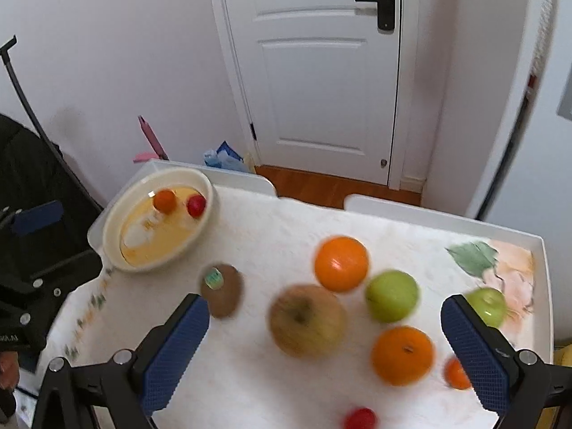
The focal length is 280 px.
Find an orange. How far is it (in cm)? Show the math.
Location: (341, 262)
Edges: (341, 236), (341, 292)
Span in the image = 292 - 236 = 56 px
Real span ≈ 5.7 cm
Distance = focal length · real span / span in the image = 280 · 5.7 / 56 = 28.5 cm
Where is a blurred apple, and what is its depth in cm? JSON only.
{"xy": [306, 320], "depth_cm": 21.5}
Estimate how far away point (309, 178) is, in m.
1.51
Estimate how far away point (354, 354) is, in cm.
24.4
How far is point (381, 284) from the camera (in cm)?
24.6
